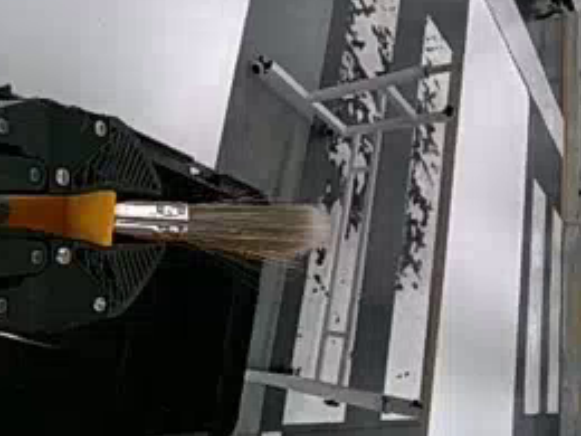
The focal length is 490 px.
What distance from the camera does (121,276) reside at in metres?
0.20

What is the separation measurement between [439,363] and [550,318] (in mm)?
4859

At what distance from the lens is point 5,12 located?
370mm

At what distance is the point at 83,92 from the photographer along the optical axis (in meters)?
0.41

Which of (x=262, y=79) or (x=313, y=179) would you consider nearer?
(x=262, y=79)

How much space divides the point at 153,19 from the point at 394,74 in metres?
1.16

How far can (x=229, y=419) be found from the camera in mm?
336

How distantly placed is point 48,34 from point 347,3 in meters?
1.94

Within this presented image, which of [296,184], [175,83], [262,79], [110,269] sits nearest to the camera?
[110,269]

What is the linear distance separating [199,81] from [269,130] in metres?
1.21

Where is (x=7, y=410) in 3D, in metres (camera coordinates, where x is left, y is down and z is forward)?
(0.168, 0.115, 0.296)

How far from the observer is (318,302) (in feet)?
6.22

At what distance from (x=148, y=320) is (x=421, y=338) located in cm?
241.7

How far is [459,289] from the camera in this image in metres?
1.08

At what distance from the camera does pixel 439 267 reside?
3.376 feet

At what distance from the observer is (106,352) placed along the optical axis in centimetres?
41.4

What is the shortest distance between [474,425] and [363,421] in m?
1.09

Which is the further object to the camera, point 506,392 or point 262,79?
point 262,79

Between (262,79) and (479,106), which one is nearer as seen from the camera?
(479,106)

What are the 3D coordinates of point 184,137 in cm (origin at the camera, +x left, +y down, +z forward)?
(10.7, -8.1, 49.4)

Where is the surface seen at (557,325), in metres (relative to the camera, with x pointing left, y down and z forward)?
(-3.014, 1.213, 5.344)

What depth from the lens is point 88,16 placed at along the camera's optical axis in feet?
1.38

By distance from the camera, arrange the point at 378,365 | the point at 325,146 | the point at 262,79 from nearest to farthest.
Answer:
the point at 262,79, the point at 325,146, the point at 378,365
